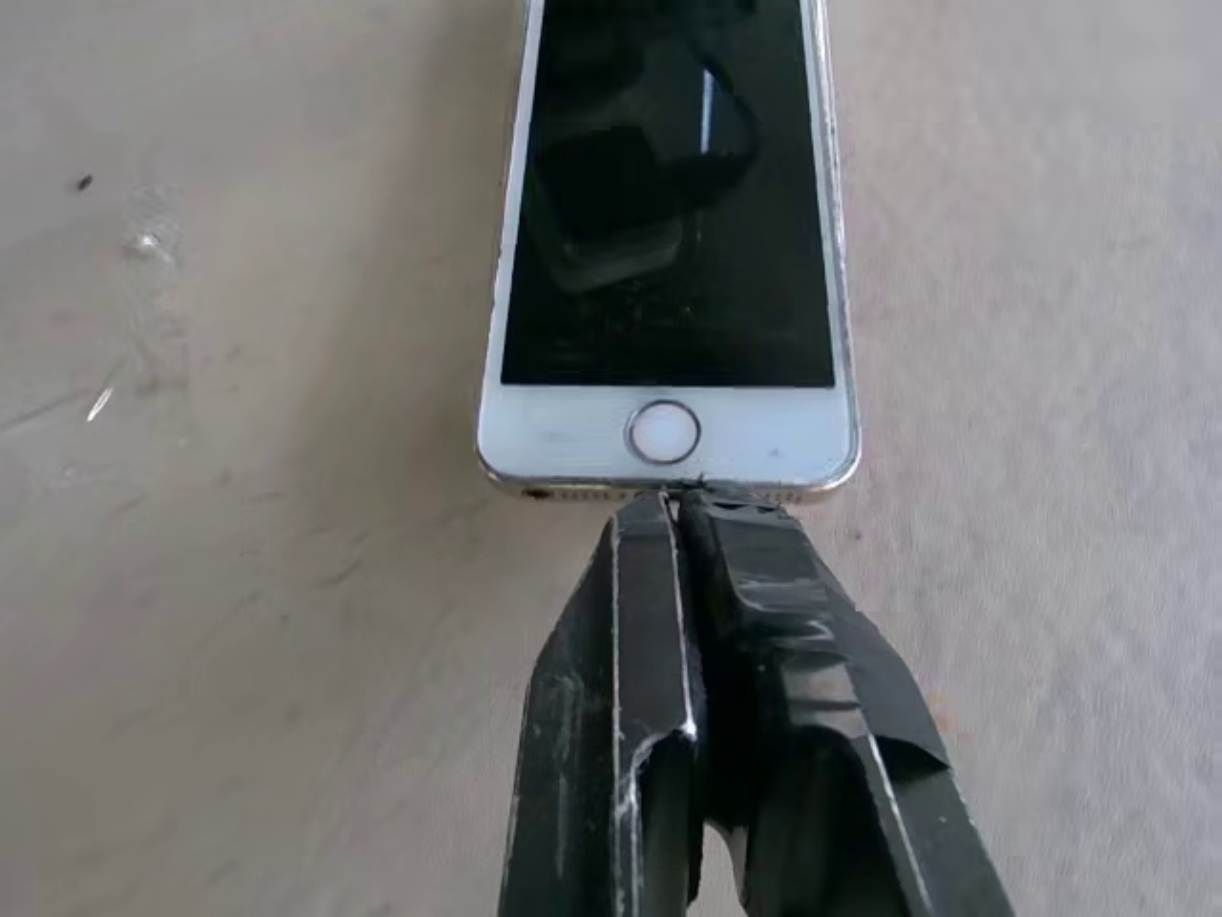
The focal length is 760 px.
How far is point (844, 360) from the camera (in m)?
0.115
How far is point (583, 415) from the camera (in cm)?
11.5
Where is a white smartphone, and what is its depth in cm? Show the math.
Position in the image: (669, 342)
Edge pixels: (501, 247), (842, 247)
Size in the image = 842 − 501 = 341 px
Real size ≈ 5.6 cm
Distance = focal length × real size ÷ size in the image = 760 × 5.6 ÷ 341 = 12.5 cm
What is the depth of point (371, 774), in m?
0.119
